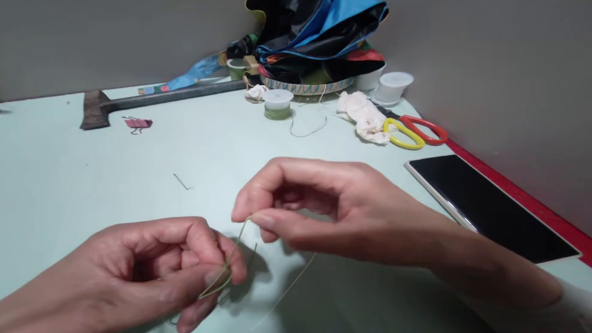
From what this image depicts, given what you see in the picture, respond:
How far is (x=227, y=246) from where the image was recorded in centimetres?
11.3

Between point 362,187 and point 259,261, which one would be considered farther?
point 259,261

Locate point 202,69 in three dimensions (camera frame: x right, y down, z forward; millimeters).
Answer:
(-183, -249, 366)

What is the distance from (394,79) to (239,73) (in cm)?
27.5

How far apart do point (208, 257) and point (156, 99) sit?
38.2 centimetres

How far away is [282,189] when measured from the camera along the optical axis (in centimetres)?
12.9

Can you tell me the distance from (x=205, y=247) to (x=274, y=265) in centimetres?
9.5

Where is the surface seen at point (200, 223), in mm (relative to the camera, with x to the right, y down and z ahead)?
(-60, 47, 107)

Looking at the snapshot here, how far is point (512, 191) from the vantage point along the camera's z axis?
10.93 inches

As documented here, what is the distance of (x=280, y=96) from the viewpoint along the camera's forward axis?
30.2 cm

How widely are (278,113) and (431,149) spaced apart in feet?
0.78

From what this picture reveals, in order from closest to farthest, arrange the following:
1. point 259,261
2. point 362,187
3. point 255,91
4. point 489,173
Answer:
point 362,187
point 259,261
point 489,173
point 255,91

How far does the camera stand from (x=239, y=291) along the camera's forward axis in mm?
148

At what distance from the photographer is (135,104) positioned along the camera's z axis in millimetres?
314

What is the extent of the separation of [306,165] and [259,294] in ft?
0.53

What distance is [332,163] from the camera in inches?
3.97

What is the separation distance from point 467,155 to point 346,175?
12.33 inches

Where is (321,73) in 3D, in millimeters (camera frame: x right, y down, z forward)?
(40, -209, 351)

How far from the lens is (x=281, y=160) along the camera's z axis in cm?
10.4

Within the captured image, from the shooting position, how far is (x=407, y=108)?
14.82 inches

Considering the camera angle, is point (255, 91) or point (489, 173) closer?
point (489, 173)

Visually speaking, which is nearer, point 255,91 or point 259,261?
point 259,261

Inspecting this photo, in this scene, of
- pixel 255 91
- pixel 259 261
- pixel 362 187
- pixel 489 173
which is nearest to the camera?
pixel 362 187
